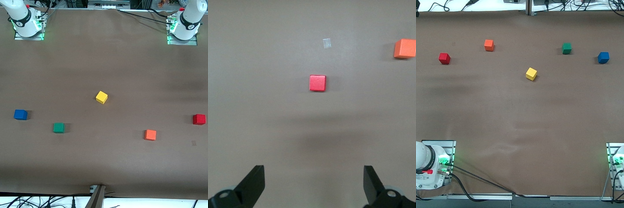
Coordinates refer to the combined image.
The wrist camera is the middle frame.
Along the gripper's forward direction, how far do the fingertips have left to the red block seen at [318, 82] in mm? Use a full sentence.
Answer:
Along where the gripper points, the separation between its tips and the red block seen at [318, 82] is 373 mm.
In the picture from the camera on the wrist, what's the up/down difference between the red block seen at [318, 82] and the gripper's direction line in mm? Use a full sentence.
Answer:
Looking through the wrist camera, the vertical separation between the gripper's forward line and the red block seen at [318, 82] is 101 mm up.
